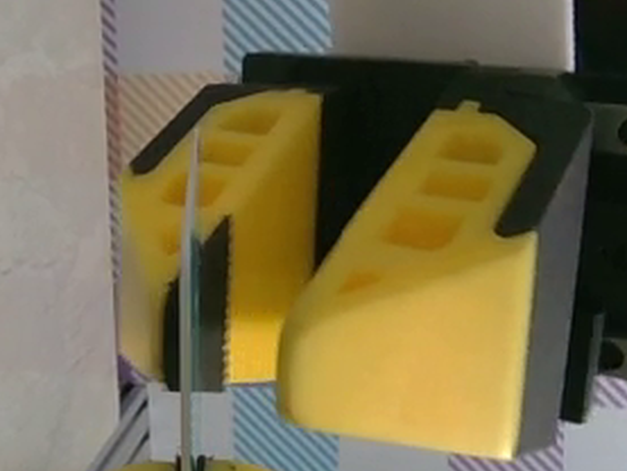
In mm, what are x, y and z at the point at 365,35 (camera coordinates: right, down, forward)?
(11, -43, 190)

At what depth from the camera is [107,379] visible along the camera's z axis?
656 millimetres

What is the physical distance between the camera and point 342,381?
0.388 ft

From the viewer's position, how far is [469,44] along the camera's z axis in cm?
18.4

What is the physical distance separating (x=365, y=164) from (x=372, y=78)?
1.8cm

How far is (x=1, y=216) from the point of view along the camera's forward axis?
465mm

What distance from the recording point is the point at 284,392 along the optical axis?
11.7 cm

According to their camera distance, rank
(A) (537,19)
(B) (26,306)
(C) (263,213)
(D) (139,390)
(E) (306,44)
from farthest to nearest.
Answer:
(D) (139,390) → (E) (306,44) → (B) (26,306) → (A) (537,19) → (C) (263,213)

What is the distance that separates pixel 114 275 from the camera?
2.176ft

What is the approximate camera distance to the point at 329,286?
0.120 meters

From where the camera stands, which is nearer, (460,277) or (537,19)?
(460,277)

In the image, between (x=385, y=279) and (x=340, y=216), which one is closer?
(x=385, y=279)

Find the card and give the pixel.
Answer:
(186, 311)

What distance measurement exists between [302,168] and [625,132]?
0.211 ft

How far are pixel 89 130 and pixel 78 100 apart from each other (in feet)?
0.093

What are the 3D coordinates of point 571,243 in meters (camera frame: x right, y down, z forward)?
(0.039, 0.001, 0.145)

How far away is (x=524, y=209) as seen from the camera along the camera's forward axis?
0.422 ft
